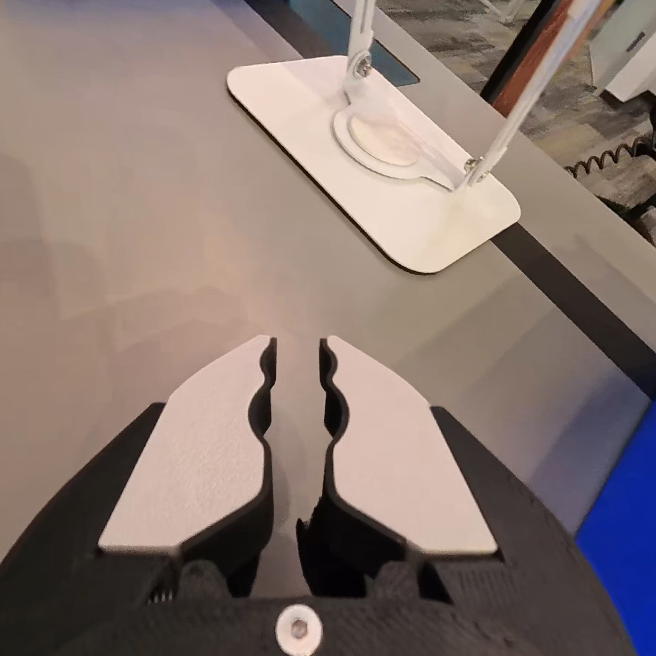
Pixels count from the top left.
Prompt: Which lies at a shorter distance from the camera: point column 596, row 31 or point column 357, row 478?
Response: point column 357, row 478

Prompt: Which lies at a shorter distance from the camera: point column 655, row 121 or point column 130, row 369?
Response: point column 130, row 369

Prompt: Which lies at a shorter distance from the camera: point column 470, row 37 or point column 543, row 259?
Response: point column 543, row 259

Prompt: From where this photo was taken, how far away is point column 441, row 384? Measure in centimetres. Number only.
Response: 22.0

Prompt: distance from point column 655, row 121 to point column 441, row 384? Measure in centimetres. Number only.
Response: 196.5

